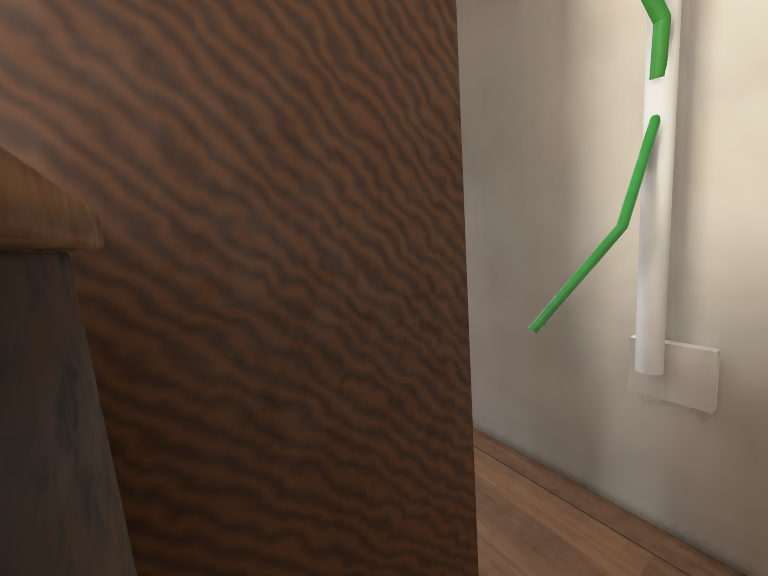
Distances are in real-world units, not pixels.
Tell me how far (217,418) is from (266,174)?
0.31 metres

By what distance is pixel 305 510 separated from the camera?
1.598 feet

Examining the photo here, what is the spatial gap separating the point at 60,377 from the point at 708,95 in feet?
4.01

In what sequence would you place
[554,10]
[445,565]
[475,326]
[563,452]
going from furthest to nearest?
1. [475,326]
2. [563,452]
3. [554,10]
4. [445,565]

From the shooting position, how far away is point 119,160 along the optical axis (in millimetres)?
339

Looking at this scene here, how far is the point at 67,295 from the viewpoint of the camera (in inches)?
9.54

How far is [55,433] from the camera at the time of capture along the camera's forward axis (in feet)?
0.58

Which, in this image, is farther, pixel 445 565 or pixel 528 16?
pixel 528 16

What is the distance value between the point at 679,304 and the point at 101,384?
1.20 metres

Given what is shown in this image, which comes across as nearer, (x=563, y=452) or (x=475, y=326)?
(x=563, y=452)

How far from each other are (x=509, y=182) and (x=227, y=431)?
1.20m

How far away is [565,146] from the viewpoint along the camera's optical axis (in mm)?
1056

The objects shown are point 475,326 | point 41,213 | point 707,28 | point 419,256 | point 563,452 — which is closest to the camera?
point 41,213

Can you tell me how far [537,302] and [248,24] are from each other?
1150 mm

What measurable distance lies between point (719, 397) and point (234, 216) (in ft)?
3.85

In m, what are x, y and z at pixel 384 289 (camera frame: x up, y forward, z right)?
(-0.002, 0.534, 0.001)

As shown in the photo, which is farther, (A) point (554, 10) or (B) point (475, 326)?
(B) point (475, 326)

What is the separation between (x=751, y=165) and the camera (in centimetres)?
73.8

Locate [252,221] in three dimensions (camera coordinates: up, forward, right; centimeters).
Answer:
(8.3, 41.5, -16.4)

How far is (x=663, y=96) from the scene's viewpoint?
27.14 inches

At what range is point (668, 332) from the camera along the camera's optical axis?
2.969 feet

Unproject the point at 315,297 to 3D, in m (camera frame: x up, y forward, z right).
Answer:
(-0.013, 0.469, -0.097)

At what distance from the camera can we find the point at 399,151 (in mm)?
529
